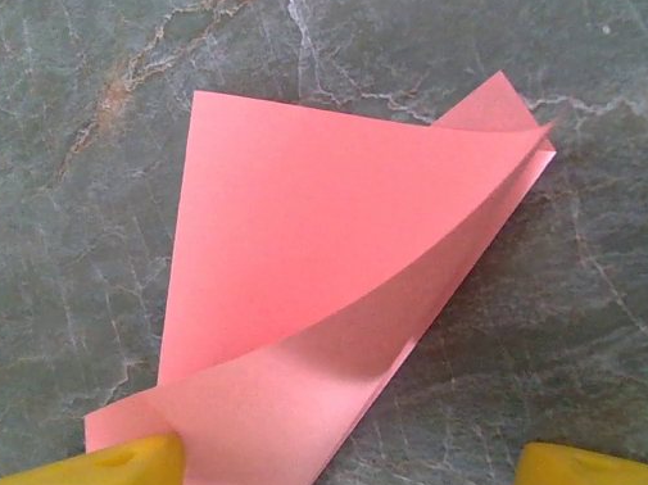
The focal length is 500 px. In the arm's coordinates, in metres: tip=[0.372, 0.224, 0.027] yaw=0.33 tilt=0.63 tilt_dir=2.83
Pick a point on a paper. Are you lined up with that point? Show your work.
Paper: pixel (331, 229)
Where the gripper would land if lowered vertically: (388, 434)
Gap right in the image: about -0.011 m
Gap up in the image: about 0.043 m
Image right, in the arm's axes = (cos(yaw), sin(yaw)) = (cos(0.33), sin(0.33)) = (0.946, 0.324)
Image up, in the arm's axes = (-sin(yaw), cos(yaw)) = (-0.324, 0.946)
Move = gap right * image right + gap up * image up = -0.011 * (0.946, 0.324) + 0.043 * (-0.324, 0.946) = (-0.024, 0.037) m
Target = tip + move = (0.372, 0.224) + (-0.024, 0.037) = (0.348, 0.261) m
Length of the move = sqrt((-0.024)^2 + 0.037^2) = 0.044 m
Lined up (within 0.02 m)? 0.044 >= 0.02, so no
